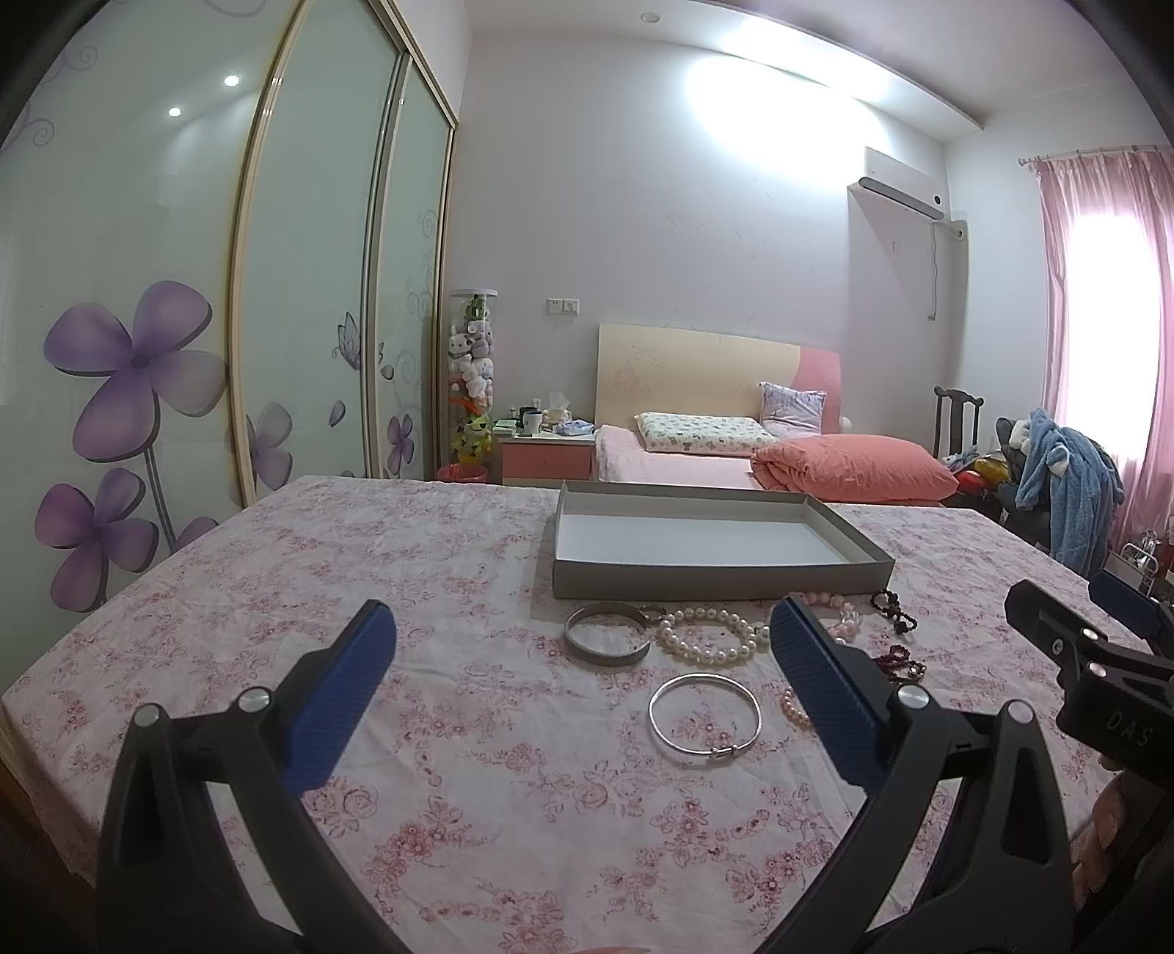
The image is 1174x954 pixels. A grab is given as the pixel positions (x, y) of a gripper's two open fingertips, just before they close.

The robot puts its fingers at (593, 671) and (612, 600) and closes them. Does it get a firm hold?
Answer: No

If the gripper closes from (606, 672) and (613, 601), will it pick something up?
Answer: No

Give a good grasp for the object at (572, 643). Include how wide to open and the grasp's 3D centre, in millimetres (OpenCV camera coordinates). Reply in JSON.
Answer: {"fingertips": [[550, 627], [589, 631]], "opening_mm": 29, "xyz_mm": [-11, 109, 314]}

